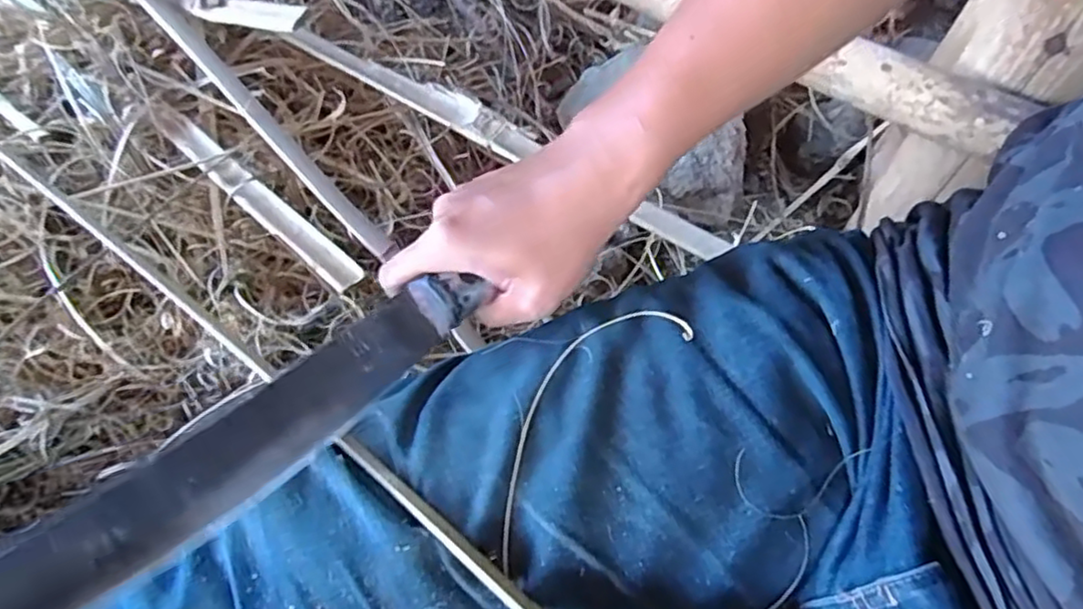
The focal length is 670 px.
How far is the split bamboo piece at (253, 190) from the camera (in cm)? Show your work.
Opposite edges: (151, 106), (354, 284)
Physical size ≈ 19.9 cm
Apparent size = sqrt((354 - 151)^2 + (284 - 106)^2) = 270 px
Distance = focal length * physical size / apparent size = 670 * 19.9 / 270 = 49.4 cm
